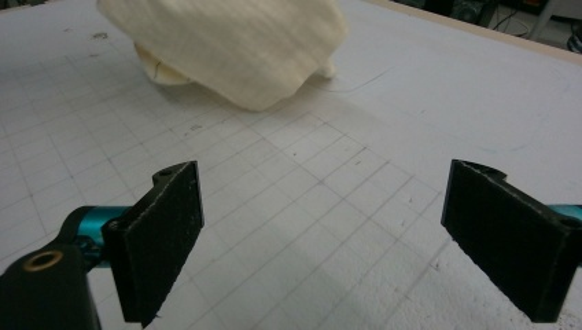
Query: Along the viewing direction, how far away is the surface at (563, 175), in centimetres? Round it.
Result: 20 centimetres
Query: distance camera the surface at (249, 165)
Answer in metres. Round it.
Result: 0.21 metres
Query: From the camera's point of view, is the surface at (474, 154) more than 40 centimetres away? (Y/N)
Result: N
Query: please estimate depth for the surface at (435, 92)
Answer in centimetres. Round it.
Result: 27 centimetres
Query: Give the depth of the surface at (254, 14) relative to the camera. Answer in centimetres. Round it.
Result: 20 centimetres
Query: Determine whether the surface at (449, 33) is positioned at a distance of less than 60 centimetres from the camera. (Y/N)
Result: Y
